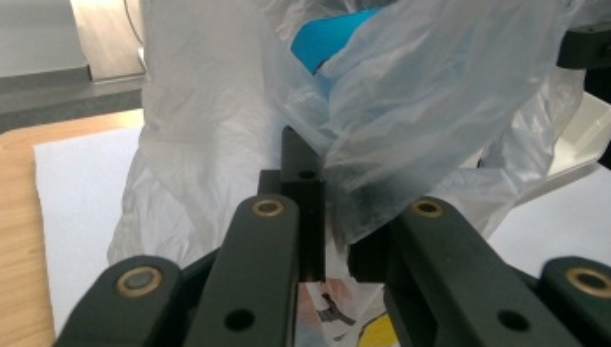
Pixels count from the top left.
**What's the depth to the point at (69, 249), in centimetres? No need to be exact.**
34

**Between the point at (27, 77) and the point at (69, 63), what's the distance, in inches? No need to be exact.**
6

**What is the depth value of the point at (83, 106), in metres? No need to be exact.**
1.49

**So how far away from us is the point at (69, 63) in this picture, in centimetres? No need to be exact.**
155

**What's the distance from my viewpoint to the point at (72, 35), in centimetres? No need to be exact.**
149

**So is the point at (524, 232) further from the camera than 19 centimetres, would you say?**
yes

